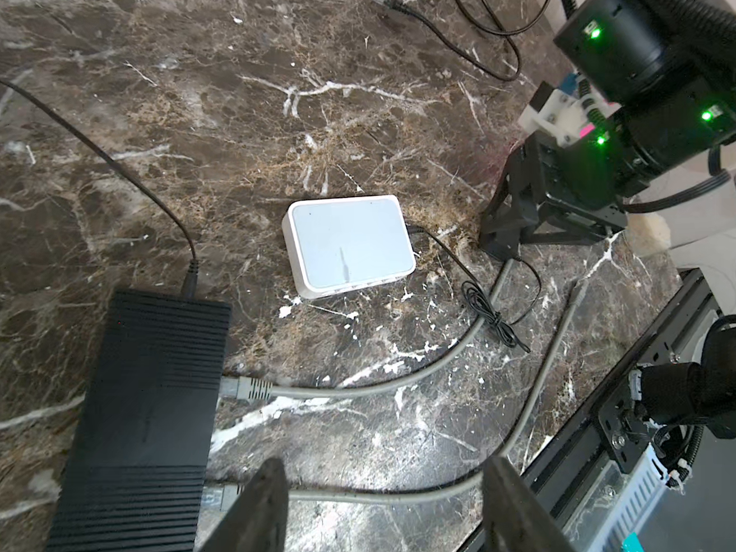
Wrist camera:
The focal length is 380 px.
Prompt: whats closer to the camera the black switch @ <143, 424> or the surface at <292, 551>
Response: the black switch @ <143, 424>

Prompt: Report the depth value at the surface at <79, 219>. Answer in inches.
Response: 9.8in

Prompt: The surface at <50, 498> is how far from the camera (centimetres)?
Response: 21.1cm

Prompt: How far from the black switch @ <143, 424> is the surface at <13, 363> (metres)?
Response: 0.079m

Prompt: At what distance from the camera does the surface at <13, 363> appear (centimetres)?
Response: 21.8cm

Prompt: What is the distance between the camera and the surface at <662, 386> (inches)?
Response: 16.0in

